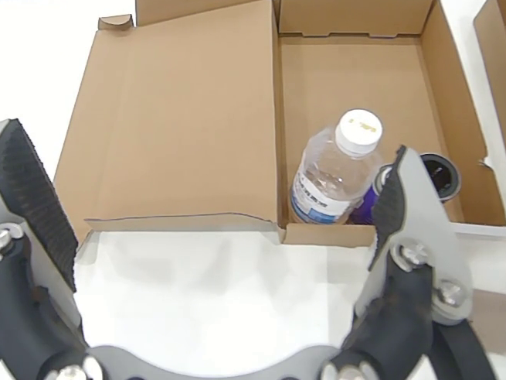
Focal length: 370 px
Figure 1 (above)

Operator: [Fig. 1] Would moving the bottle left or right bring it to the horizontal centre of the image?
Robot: left
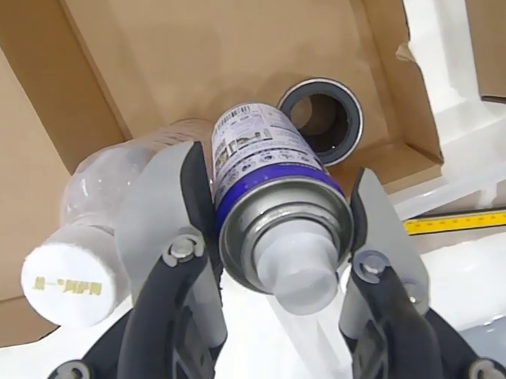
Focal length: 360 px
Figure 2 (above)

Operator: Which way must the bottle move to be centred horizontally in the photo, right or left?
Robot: right
